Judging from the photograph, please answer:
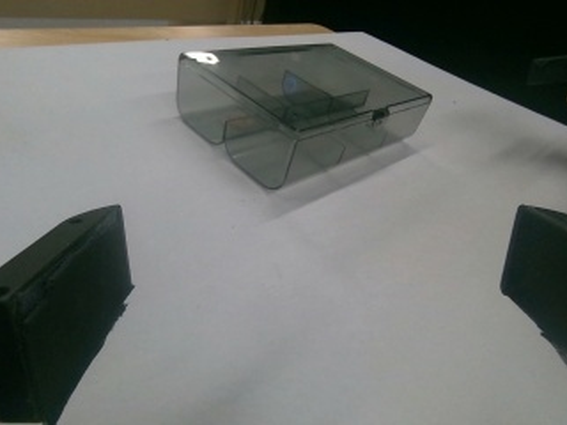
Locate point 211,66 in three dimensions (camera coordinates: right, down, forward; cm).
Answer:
(-5.6, -11.3, 29.6)

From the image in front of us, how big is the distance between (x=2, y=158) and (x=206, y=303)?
15.5 cm

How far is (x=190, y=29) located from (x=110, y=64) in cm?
23.6

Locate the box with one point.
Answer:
(302, 107)

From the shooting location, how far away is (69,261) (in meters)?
0.067

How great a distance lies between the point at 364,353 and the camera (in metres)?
0.180

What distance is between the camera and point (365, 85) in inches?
15.06

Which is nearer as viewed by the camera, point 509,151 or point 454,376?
point 454,376

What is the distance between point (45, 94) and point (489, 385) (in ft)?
1.129

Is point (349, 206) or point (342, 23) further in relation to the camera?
point (342, 23)

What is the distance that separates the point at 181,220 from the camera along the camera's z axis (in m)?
0.218

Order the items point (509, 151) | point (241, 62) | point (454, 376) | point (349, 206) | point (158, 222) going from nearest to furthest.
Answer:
point (454, 376) < point (158, 222) < point (349, 206) < point (241, 62) < point (509, 151)

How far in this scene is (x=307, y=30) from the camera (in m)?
0.680

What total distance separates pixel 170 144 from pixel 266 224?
10.0cm

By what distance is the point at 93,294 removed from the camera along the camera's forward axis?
74 mm

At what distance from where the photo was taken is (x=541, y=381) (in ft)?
0.632

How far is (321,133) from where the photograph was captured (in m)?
0.242

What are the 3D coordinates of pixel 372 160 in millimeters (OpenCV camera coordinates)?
(77, -45, 332)
